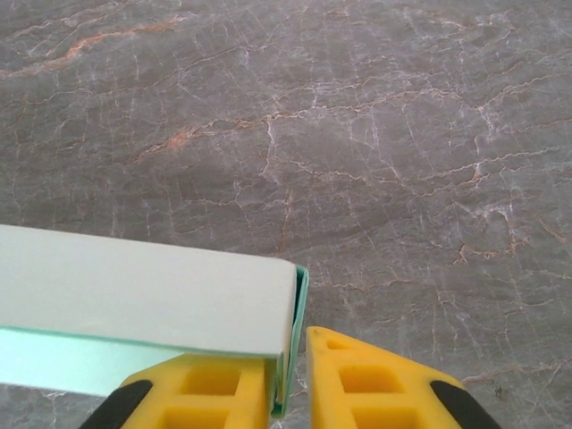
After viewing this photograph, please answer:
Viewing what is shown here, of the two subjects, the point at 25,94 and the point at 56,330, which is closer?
the point at 56,330

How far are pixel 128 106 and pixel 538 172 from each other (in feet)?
0.910

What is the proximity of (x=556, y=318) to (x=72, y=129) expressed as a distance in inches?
12.68

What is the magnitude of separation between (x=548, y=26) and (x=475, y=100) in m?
0.093

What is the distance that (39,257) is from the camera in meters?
0.094

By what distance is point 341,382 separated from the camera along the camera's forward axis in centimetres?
6.7

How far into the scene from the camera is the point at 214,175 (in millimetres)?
224

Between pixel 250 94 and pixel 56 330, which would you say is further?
pixel 250 94

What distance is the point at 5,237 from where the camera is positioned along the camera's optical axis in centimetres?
10.1

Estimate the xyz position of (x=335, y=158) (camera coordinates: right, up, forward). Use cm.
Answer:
(3.0, 3.4, 22.7)

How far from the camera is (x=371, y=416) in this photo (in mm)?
59

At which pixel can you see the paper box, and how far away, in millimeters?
(134, 295), 84 millimeters

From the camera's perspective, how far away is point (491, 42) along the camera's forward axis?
0.257 meters

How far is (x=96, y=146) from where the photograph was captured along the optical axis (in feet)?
0.757

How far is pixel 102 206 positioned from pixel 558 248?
28.0 centimetres

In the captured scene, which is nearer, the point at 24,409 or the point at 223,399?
the point at 223,399

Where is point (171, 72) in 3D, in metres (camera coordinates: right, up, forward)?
(-0.085, 0.099, 0.249)

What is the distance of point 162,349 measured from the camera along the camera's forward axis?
2.88 inches
